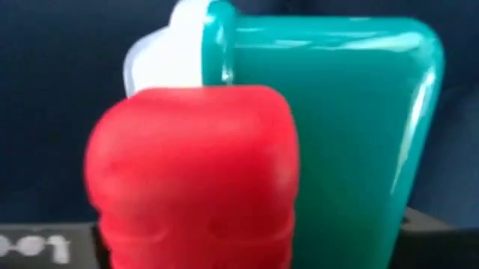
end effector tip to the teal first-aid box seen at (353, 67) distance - 2.7 in
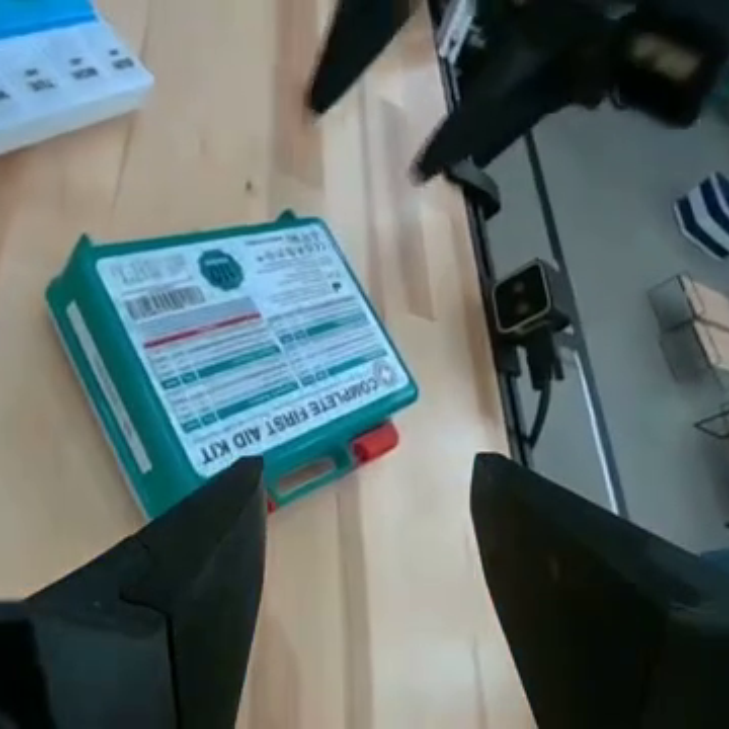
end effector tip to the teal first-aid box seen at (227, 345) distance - 7.0 in
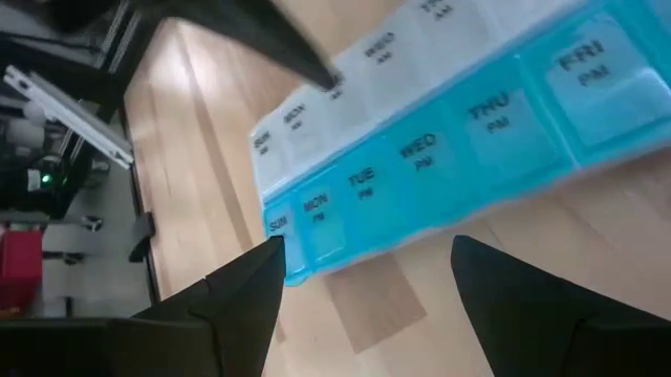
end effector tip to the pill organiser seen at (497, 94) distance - 2.5 in
